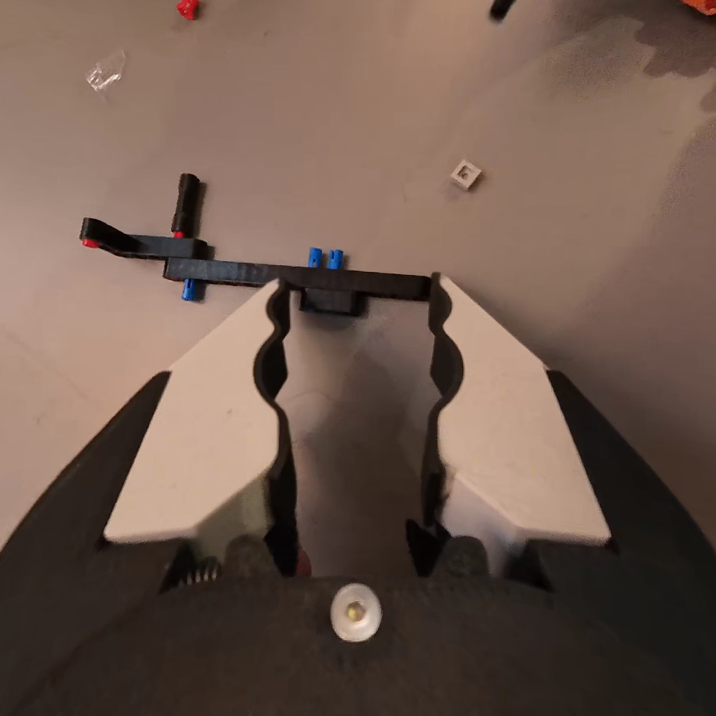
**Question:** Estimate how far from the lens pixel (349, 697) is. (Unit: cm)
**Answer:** approximately 4.6 centimeters

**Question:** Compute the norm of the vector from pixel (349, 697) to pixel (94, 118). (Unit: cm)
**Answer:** approximately 22.4 centimeters

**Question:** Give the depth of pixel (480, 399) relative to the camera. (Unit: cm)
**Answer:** approximately 8.6 centimeters

